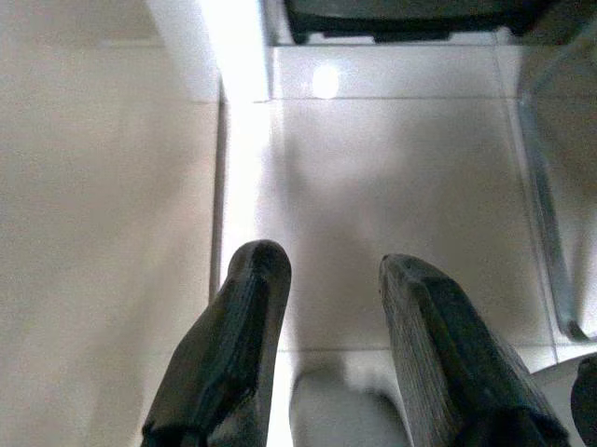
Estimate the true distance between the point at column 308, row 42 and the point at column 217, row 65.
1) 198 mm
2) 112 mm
1) 198 mm

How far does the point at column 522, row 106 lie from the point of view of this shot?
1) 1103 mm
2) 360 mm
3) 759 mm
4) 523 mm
3) 759 mm

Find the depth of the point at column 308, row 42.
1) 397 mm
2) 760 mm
2) 760 mm

